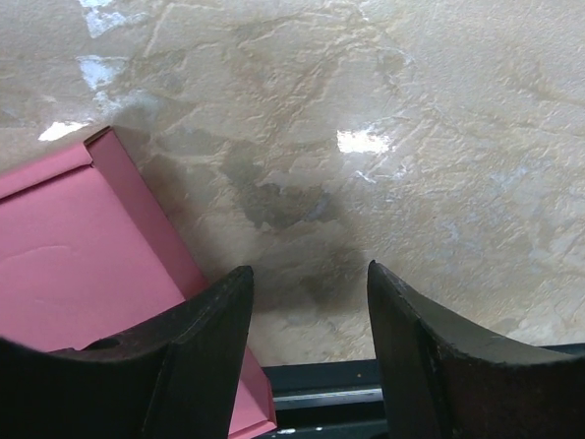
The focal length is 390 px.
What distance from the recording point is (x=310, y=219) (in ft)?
0.48

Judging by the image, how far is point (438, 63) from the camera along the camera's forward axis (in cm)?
12.5

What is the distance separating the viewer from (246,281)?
0.14 m

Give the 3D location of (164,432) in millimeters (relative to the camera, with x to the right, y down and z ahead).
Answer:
(-23, 39, 71)

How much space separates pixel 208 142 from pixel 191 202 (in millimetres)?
22

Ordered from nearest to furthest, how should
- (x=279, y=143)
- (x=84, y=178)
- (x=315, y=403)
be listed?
(x=84, y=178) → (x=279, y=143) → (x=315, y=403)

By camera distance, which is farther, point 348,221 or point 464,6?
point 348,221

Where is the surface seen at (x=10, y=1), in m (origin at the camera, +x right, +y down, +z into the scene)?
(-0.075, -0.058, 0.105)

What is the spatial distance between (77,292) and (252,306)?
64 mm

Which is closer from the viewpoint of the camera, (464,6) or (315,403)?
(464,6)

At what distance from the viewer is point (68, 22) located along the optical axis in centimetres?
10.9

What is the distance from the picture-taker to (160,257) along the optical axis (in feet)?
0.39

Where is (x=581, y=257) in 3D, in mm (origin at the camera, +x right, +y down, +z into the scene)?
(134, 17, 172)

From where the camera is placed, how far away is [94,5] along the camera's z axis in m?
0.11

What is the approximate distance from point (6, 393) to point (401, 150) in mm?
127

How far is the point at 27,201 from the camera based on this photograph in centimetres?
10.5

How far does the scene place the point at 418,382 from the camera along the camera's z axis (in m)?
0.08

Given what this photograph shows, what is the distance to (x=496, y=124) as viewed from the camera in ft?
0.45

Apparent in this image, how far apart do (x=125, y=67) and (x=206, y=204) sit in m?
0.05

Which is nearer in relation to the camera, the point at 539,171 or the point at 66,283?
the point at 66,283

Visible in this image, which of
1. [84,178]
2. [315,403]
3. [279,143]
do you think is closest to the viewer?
[84,178]

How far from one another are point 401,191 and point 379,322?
5.0 cm
